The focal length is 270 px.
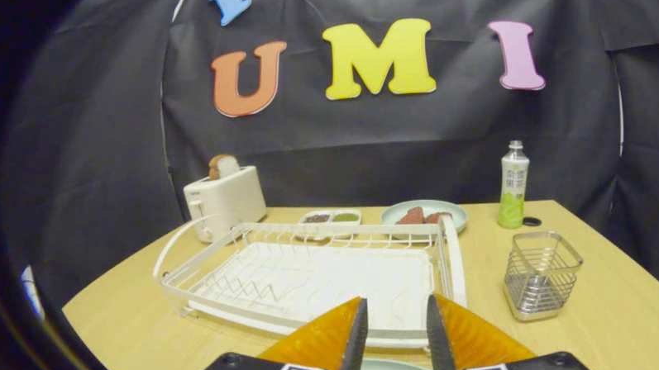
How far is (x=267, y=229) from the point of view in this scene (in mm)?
526

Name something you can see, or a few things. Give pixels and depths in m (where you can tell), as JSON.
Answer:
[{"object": "green bottle", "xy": [513, 186], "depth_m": 0.441}, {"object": "white toaster", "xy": [223, 200], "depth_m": 0.581}, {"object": "small tray", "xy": [331, 217], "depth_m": 0.690}, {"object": "white dish rack", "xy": [310, 278], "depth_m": 0.411}, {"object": "wire basket", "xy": [542, 274]}]

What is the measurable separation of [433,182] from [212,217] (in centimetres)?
62.3

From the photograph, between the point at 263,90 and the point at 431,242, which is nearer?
the point at 431,242

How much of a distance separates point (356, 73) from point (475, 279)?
71.3 cm

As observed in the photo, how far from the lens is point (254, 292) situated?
15.02 inches

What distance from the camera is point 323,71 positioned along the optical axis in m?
0.778

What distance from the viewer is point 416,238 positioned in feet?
1.591

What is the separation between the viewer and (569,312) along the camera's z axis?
19.0 cm

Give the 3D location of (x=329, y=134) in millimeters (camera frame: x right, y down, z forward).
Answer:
(-5, -180, 817)

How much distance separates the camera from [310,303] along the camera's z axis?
34.6 centimetres

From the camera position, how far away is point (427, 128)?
729 millimetres

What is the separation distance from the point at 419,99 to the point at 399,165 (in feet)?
0.781

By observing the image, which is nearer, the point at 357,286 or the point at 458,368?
the point at 458,368

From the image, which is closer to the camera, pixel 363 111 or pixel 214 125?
pixel 363 111

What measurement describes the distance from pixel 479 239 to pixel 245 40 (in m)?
1.044

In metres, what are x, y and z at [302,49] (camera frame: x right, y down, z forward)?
(-0.123, -0.513, 0.778)

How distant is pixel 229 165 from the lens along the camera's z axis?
65.8cm
